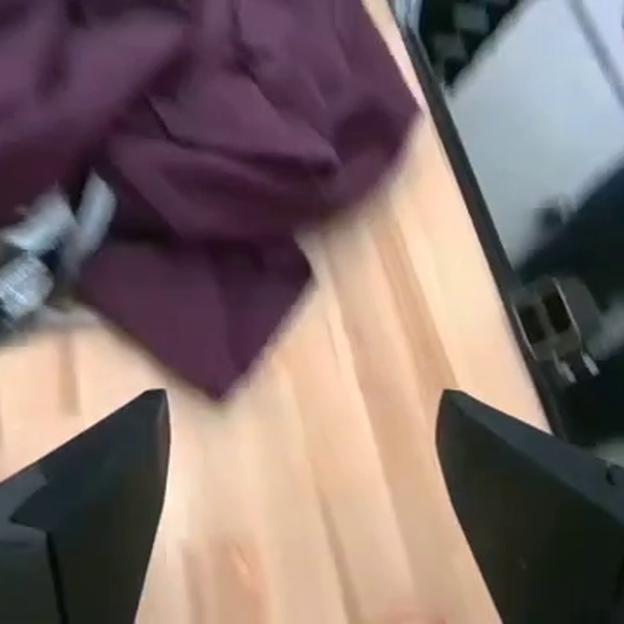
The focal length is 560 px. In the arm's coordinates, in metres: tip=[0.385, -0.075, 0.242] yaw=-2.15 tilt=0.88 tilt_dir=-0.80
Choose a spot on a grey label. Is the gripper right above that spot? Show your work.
Grey label: at (28, 278)
Where the gripper would land: (159, 557)
Gap right in the picture: about -0.104 m
Gap up in the picture: about 0.168 m
Picture right, in the arm's axes = (cos(yaw), sin(yaw)) = (cos(-2.15), sin(-2.15)) = (-0.547, -0.837)
Picture up, in the arm's axes = (-sin(yaw), cos(yaw)) = (0.837, -0.547)
Move = gap right * picture right + gap up * picture up = -0.104 * (-0.547, -0.837) + 0.168 * (0.837, -0.547) = (0.198, -0.005) m
Goal = tip + move = (0.385, -0.075) + (0.198, -0.005) = (0.583, -0.080) m
Distance to move = sqrt(0.198^2 + (-0.005)^2) = 0.198 m
Lined up (within 0.02 m)? 0.198 >= 0.02, so no
